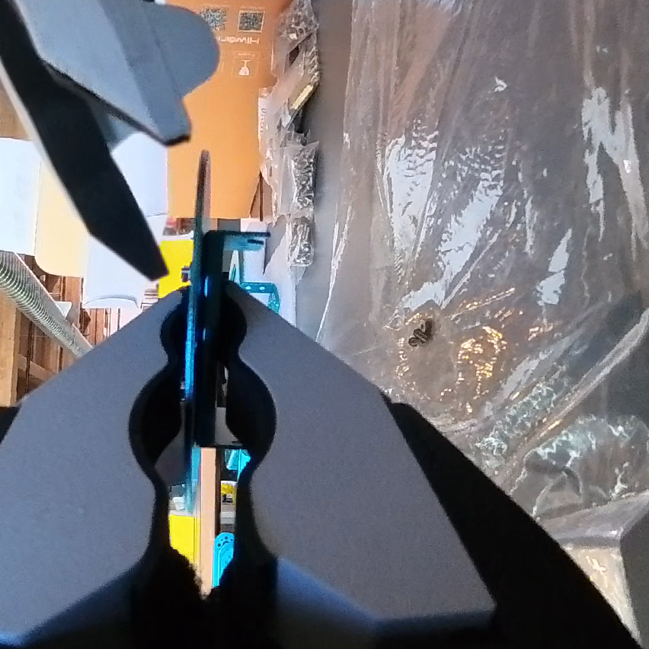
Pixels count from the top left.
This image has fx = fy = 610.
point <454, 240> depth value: 18.5 centimeters
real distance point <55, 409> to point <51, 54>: 5.8 centimeters
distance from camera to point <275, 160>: 40.2 centimeters
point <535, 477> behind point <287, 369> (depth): 3.8 centimeters
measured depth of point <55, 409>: 8.8 centimeters
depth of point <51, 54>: 9.6 centimeters
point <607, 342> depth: 12.3 centimeters
